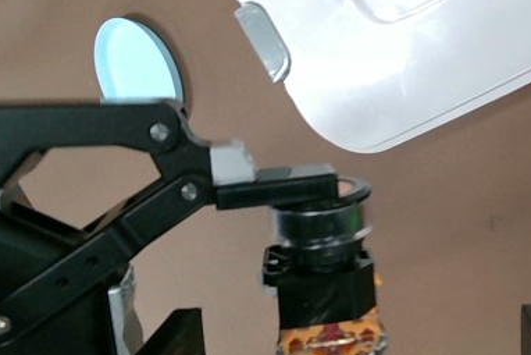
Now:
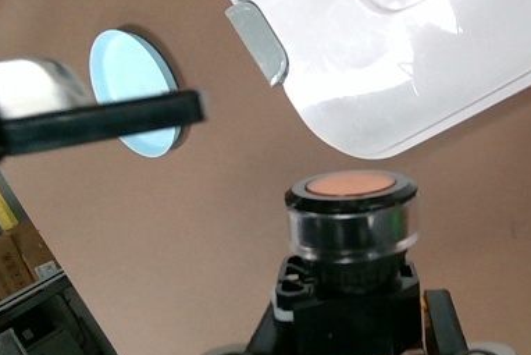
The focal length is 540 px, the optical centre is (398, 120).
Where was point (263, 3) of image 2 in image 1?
[270, 7]
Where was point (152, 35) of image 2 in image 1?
[157, 25]
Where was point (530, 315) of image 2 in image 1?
[504, 302]
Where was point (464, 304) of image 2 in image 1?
[445, 290]
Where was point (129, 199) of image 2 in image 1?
[128, 181]
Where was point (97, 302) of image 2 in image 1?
hidden
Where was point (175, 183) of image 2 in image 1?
hidden
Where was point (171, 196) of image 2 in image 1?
hidden
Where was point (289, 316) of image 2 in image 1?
on the gripper
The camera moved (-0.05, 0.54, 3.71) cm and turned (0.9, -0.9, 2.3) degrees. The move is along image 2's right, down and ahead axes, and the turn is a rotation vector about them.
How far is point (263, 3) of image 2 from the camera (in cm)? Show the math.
Same point in image 1: (270, 7)
Lens distortion: small
With the camera's turn undone = (270, 7) rotated by (-0.9, 0.9, -2.3) degrees = (275, 21)
Shift in y = 21 - 3 = 18 px
Pixels from centre = 21 - 120 = -99 px
Depth = (focal length * move down - pixels from centre * move ahead) / shift = (540 * 0.54 - (-99) * 3.71) / 18 = (291.6 - (-367.29)) / 18 = 658.89 / 18 = 36.6 cm
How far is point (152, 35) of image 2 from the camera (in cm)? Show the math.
Same point in image 1: (157, 25)
Lens distortion: small
With the camera's turn undone = (157, 25) rotated by (-0.9, 0.9, -2.3) degrees = (164, 44)
Shift in x = 164 - 152 = 12 px
Pixels from centre = 164 - 398 = -234 px
Depth = (focal length * move right - pixels from centre * move ahead) / shift = (540 * (-0.05) - (-234) * 3.71) / 12 = (-27 - (-868.14)) / 12 = 841.14 / 12 = 70.1 cm
